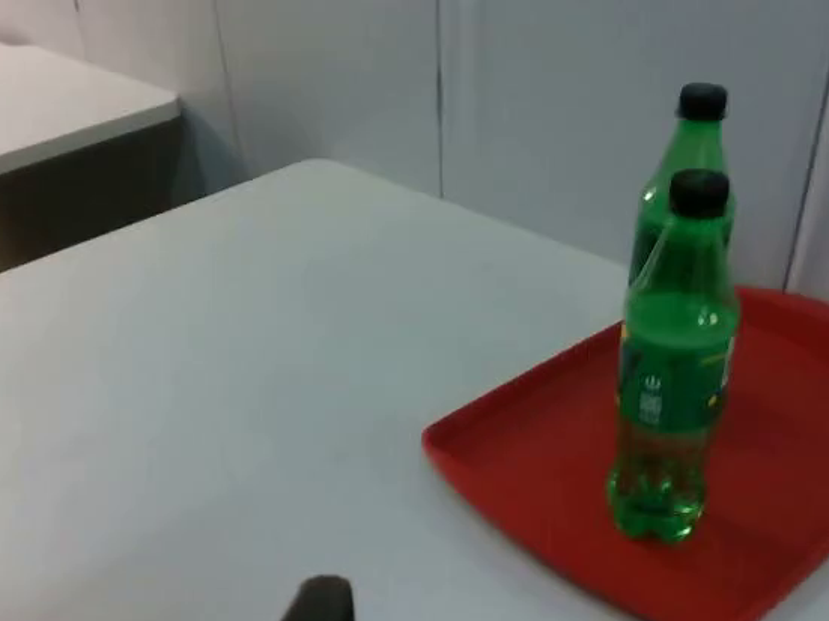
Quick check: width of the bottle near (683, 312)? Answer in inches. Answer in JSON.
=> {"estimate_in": 2}
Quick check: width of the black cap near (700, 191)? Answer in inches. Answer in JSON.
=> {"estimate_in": 1}
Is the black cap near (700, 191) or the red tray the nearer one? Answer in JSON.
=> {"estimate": "black cap"}
